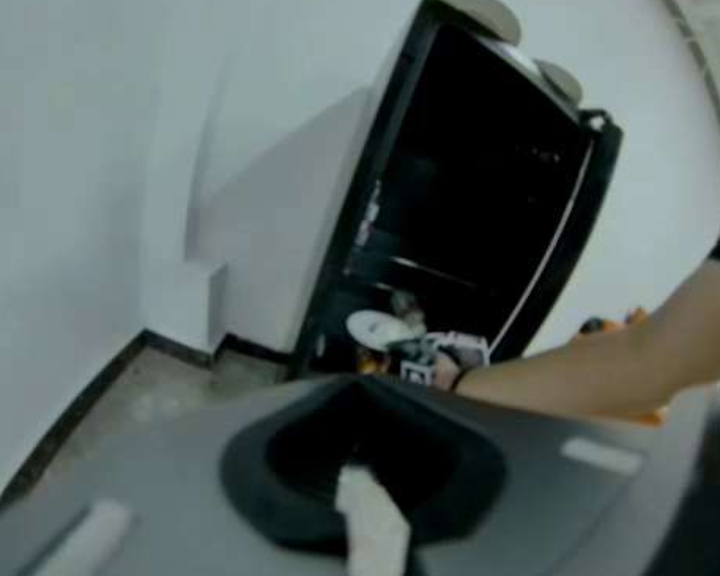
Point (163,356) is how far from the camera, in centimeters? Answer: 72.1
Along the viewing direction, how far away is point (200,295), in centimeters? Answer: 64.5
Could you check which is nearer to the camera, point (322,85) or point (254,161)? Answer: point (322,85)
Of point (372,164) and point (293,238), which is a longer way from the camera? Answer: point (293,238)
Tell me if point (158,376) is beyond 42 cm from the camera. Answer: Yes
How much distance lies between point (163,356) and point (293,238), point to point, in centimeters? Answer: 67.4
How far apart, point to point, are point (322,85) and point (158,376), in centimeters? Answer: 104.7
